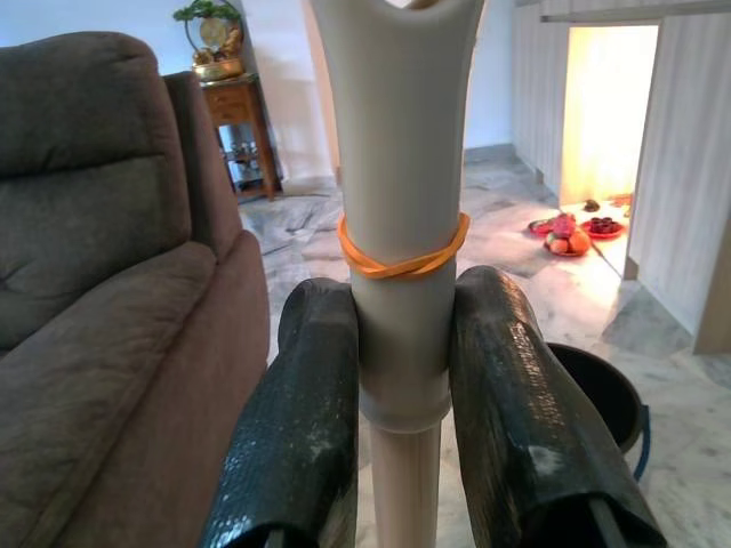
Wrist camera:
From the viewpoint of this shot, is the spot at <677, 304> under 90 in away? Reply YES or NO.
YES.
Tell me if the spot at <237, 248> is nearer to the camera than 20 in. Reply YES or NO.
NO.
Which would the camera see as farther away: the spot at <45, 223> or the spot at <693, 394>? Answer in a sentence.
It would be the spot at <693, 394>.
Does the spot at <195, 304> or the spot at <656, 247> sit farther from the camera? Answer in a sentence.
The farther one is the spot at <656, 247>.
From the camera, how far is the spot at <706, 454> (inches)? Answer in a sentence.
It's 38 in away.
